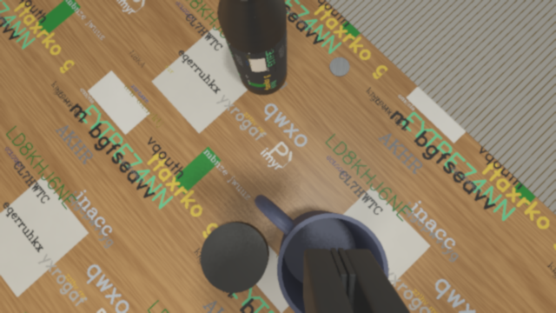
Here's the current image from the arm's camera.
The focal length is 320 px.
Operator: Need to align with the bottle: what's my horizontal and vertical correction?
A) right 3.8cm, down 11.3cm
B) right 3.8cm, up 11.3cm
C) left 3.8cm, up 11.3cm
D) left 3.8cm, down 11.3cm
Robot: C) left 3.8cm, up 11.3cm
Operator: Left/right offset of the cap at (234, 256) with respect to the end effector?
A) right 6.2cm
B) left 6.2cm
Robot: B) left 6.2cm
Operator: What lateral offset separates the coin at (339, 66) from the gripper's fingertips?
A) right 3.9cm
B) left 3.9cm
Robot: A) right 3.9cm
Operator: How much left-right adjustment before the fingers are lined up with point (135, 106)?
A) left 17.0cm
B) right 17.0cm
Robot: A) left 17.0cm
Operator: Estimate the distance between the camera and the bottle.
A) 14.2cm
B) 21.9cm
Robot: B) 21.9cm
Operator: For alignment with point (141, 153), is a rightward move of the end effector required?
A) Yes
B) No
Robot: B) No
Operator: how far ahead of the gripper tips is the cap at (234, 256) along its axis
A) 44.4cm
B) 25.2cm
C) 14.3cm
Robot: C) 14.3cm
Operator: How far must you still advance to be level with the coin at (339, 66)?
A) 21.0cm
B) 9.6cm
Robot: A) 21.0cm
